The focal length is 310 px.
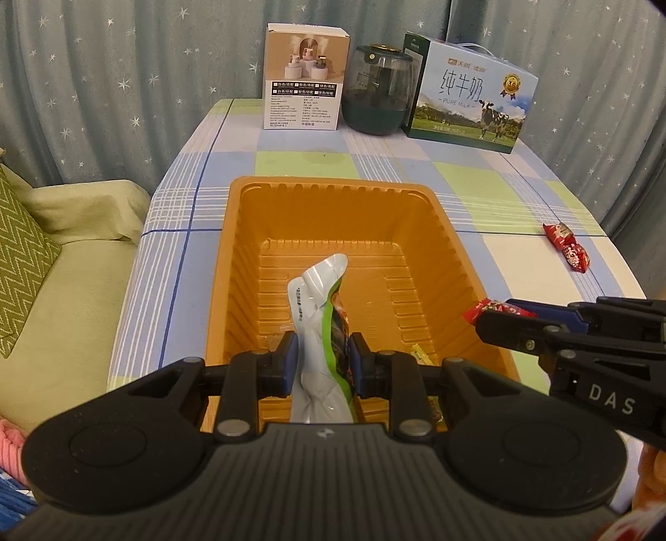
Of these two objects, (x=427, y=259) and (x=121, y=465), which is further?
(x=427, y=259)

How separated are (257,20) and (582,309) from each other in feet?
2.420

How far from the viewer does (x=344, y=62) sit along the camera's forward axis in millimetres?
437

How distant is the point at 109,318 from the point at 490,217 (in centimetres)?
78.1

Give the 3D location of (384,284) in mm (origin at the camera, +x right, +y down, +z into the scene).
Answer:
(60, 21, 311)

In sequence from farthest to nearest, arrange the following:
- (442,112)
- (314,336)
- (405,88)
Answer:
(442,112), (405,88), (314,336)

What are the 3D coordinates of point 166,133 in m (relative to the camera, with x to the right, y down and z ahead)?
(-0.425, -0.348, 0.704)

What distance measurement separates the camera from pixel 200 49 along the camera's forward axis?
550 mm

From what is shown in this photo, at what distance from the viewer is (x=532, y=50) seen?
54.9 cm

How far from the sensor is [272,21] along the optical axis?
52.6 centimetres

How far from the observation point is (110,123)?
64.4 centimetres

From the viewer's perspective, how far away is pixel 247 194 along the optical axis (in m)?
0.292

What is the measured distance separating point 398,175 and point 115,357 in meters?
0.434

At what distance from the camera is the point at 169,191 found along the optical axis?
36.8 centimetres

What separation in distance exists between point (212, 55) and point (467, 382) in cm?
77.4

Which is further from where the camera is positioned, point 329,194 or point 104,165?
point 104,165

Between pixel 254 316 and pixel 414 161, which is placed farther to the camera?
pixel 414 161

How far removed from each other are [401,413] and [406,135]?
1.919ft

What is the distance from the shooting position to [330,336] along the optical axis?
0.138 meters

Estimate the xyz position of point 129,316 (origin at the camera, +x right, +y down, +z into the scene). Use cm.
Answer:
(-18.6, 5.1, 25.1)

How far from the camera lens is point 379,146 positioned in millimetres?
509

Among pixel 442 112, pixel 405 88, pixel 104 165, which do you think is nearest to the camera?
pixel 405 88

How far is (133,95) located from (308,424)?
0.842 m
